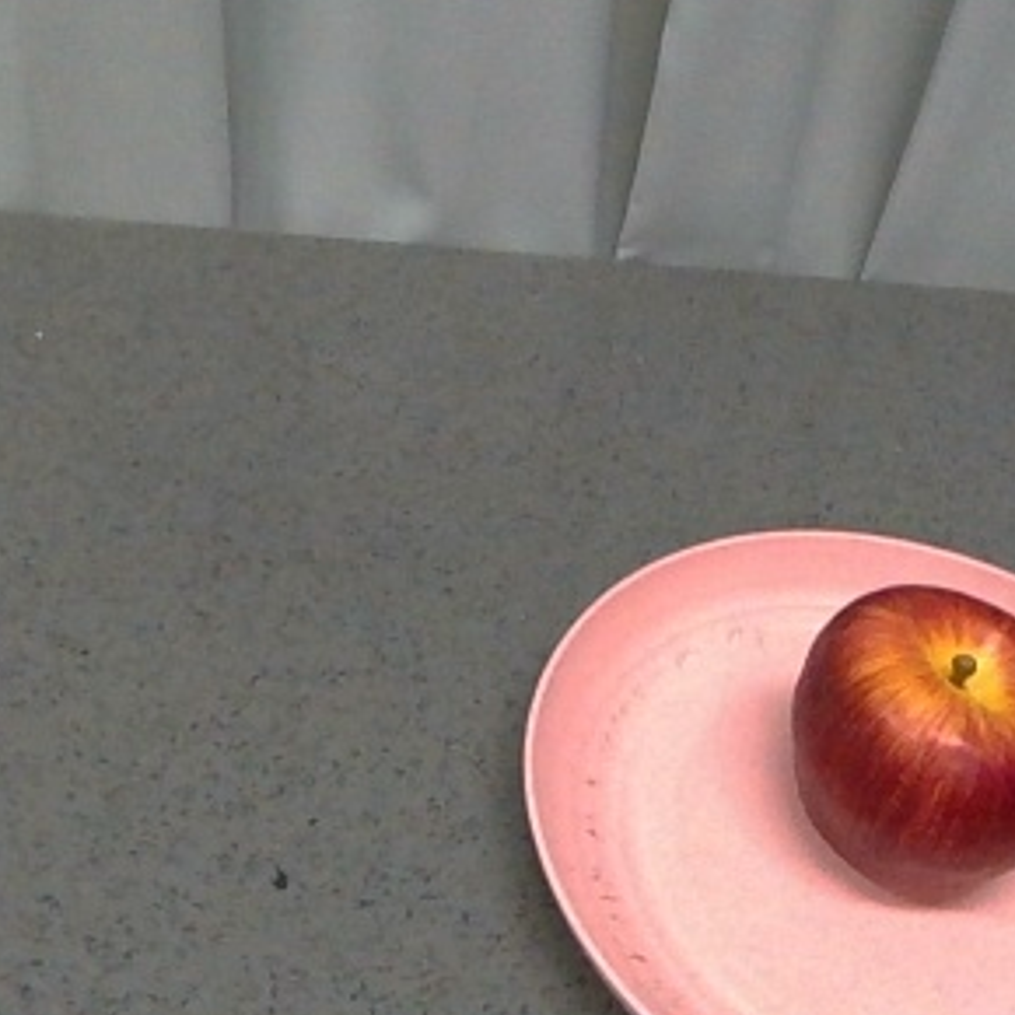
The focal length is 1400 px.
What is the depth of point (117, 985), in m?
0.38
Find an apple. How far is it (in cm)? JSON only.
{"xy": [936, 708], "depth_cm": 37.5}
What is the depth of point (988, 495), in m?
0.58
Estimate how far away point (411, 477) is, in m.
0.57
